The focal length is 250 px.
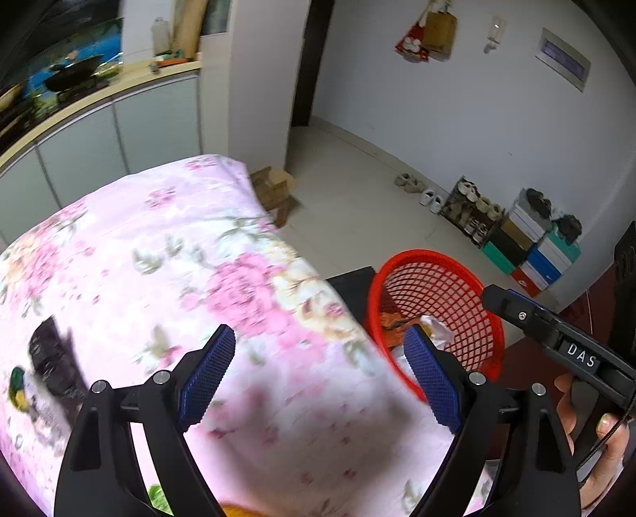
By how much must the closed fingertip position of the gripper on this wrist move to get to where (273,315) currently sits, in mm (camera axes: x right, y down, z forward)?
(-37, 8, 71)

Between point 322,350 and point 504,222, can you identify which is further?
point 504,222

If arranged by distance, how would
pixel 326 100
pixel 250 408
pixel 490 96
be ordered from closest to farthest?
pixel 250 408 < pixel 490 96 < pixel 326 100

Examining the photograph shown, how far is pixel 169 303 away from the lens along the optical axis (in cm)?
18.8

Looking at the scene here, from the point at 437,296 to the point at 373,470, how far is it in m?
0.286

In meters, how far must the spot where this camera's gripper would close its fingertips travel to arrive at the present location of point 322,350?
0.069

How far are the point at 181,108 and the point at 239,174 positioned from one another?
2.584 feet

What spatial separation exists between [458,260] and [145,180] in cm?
153.4

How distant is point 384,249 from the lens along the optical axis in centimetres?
125.3

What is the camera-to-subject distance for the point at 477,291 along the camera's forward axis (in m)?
0.298

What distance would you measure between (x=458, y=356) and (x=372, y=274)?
25.1 cm

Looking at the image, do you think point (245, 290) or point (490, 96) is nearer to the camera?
point (245, 290)

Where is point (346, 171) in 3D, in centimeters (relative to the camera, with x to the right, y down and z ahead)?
(21.6, -67.6, 168.4)

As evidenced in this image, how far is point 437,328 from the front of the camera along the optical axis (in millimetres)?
307

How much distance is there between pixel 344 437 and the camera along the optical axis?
14.9 cm

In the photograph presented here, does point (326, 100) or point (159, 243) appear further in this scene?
point (326, 100)

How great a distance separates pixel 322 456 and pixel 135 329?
18.6 cm

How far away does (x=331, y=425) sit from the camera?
154 mm

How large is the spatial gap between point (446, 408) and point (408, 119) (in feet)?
6.592

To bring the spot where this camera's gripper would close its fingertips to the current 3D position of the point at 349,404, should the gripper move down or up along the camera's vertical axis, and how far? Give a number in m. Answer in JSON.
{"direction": "down", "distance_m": 0.073}

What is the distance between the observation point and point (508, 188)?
1.272 meters

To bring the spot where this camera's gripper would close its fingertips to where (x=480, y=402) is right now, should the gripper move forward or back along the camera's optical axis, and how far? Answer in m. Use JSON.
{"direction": "back", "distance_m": 0.076}

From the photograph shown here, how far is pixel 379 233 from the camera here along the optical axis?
1.324 metres

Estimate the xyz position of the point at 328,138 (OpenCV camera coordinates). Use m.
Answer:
(0.103, -1.129, 2.007)

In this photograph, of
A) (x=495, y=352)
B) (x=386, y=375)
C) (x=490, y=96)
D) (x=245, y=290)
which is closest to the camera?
(x=386, y=375)

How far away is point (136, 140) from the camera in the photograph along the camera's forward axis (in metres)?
0.712

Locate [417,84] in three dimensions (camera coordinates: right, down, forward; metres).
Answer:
(0.736, -1.320, 1.323)
